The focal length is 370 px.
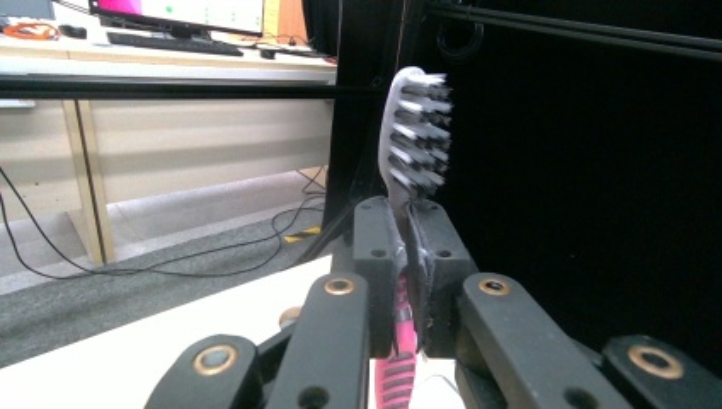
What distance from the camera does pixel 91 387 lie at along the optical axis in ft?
0.981

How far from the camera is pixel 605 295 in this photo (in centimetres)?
105.6

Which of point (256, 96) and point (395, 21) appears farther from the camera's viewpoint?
point (395, 21)

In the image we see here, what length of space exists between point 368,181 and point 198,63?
746 mm

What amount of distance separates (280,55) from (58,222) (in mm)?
1100

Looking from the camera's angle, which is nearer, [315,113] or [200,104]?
[200,104]

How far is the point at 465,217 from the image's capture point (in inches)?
53.26

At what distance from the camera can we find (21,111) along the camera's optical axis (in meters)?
1.011

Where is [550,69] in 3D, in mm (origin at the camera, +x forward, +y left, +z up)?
(1049, -541, 388)

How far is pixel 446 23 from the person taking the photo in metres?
1.260

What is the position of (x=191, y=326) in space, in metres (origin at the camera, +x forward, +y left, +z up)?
(0.370, 0.171, -0.122)

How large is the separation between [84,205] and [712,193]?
5.839 feet

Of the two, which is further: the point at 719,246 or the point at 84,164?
the point at 84,164

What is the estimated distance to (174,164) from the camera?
4.531 ft

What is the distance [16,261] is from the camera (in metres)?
1.220

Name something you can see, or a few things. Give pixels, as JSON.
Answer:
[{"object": "toothbrush", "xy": [412, 138]}]

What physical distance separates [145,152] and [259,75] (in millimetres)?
490

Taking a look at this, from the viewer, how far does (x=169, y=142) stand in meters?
1.332
